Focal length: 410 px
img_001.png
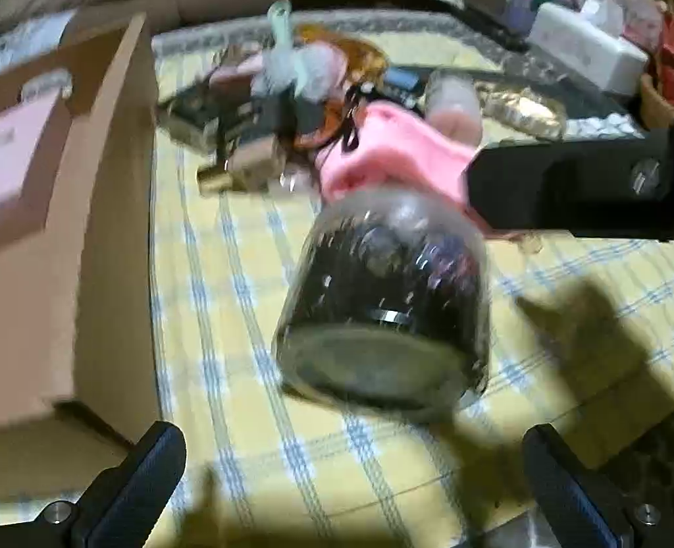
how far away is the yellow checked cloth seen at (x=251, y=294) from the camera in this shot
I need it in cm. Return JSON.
{"value_cm": 21.6}
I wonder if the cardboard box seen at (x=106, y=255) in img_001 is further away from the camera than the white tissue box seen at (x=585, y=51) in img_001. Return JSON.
{"value": false}
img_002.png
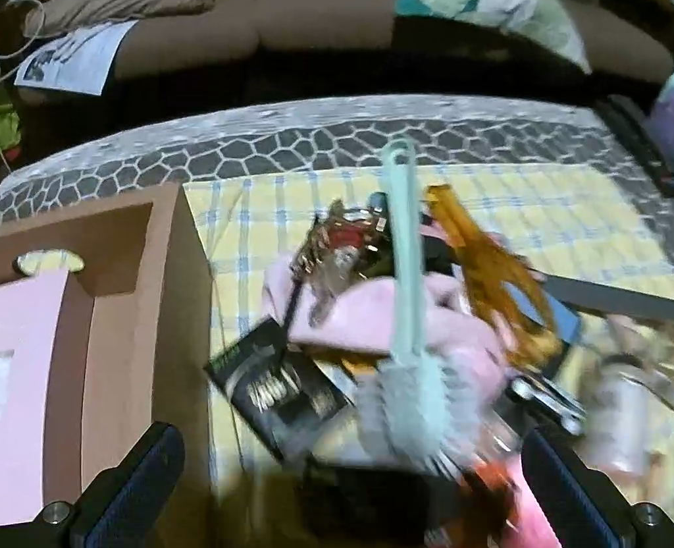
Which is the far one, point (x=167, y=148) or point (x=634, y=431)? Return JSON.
{"value": "point (x=167, y=148)"}
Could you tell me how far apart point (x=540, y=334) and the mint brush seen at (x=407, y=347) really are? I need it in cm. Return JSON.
{"value_cm": 8.4}
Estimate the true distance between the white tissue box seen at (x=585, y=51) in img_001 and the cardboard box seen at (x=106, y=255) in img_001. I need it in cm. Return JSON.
{"value_cm": 61.1}
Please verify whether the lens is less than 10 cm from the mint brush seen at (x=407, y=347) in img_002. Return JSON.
{"value": false}
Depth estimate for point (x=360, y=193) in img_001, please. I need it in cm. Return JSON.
{"value_cm": 16.3}
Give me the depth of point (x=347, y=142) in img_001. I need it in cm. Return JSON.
{"value_cm": 23.9}
